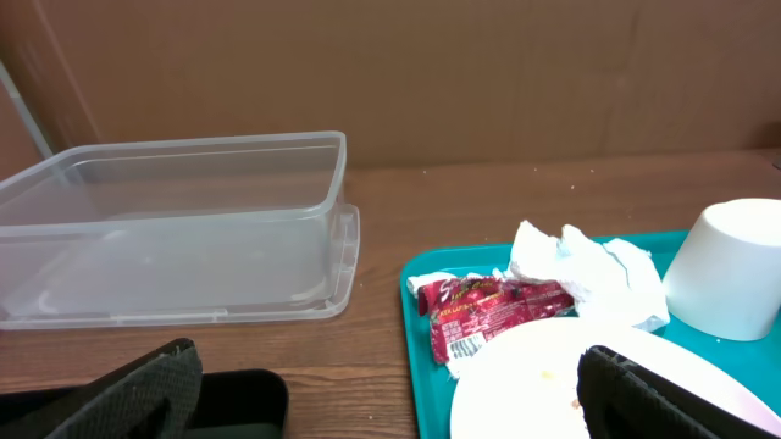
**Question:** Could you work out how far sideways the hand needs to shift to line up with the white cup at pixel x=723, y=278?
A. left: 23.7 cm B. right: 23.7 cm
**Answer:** B

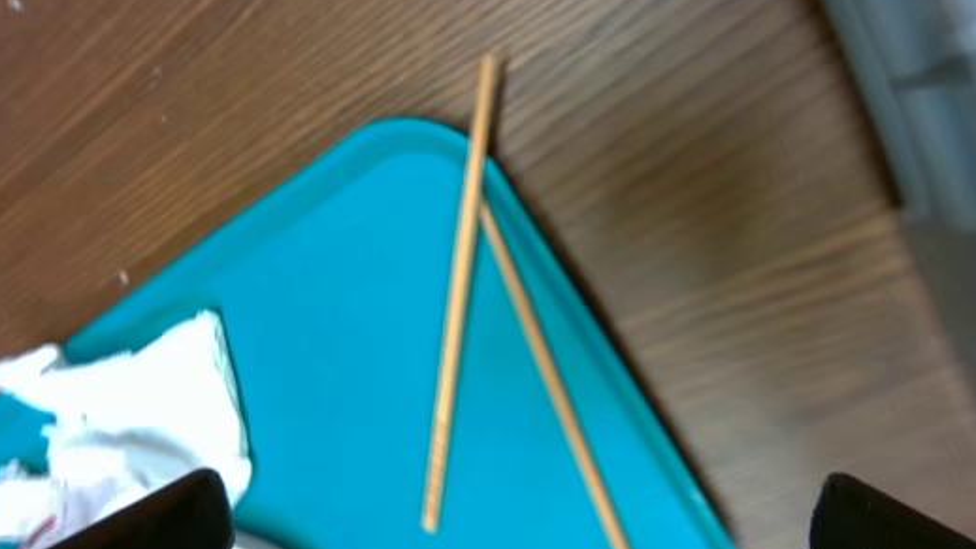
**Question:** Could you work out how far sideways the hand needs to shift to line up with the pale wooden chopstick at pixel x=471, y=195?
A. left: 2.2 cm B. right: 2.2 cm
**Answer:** A

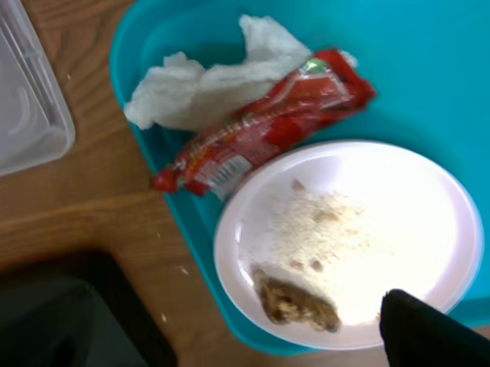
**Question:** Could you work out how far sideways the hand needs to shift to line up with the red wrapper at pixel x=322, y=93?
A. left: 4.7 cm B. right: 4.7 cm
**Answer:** B

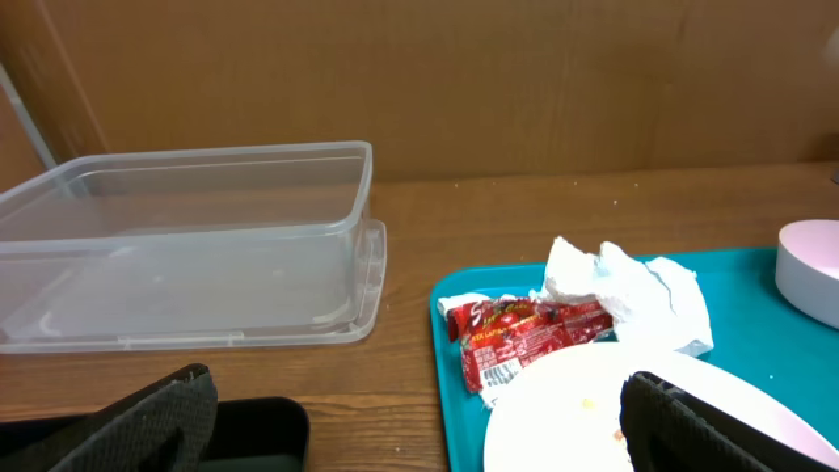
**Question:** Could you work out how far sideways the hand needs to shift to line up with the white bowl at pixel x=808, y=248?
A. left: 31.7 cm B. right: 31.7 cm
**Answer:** B

